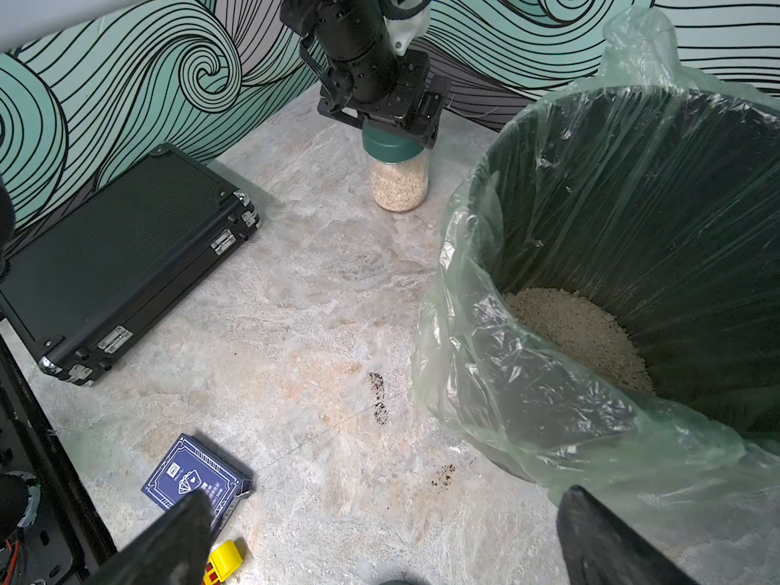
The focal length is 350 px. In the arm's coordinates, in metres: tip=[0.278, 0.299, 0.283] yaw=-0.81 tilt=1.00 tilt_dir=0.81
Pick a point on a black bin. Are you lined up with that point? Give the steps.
Black bin: pixel (678, 189)
Where the gripper would land if lowered straight down: (403, 524)
Gap right in the image ≈ 0.198 m
Gap up in the image ≈ 0.184 m
Image right, in the arm's axes = (cos(yaw), sin(yaw)) = (cos(-0.81), sin(-0.81)) = (0.689, -0.724)
Image up, in the arm's axes = (-sin(yaw), cos(yaw)) = (0.724, 0.689)
Move = gap right × image right + gap up × image up = 0.198 × (0.689, -0.724) + 0.184 × (0.724, 0.689) = (0.270, -0.017) m
New position = tip + move = (0.278, 0.299) + (0.270, -0.017) = (0.548, 0.282) m
Distance to move = √(0.270² + (-0.017)²) = 0.271 m
Lined up (within 0.02 m)? 0.271 ≥ 0.02, so no
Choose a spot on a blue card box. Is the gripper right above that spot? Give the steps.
Blue card box: pixel (194, 479)
Where the gripper would land if lowered straight down: (403, 524)
Gap right in the image ≈ -0.207 m
Gap up in the image ≈ 0.035 m
Image right, in the arm's axes = (cos(yaw), sin(yaw)) = (cos(-0.81), sin(-0.81)) = (0.689, -0.724)
Image up, in the arm's axes = (-sin(yaw), cos(yaw)) = (0.724, 0.689)
Move = gap right × image right + gap up × image up = -0.207 × (0.689, -0.724) + 0.035 × (0.724, 0.689) = (-0.117, 0.174) m
New position = tip + move = (0.278, 0.299) + (-0.117, 0.174) = (0.161, 0.473) m
Distance to move = √((-0.117)² + 0.174²) = 0.210 m
Lined up (within 0.02 m)? 0.210 ≥ 0.02, so no
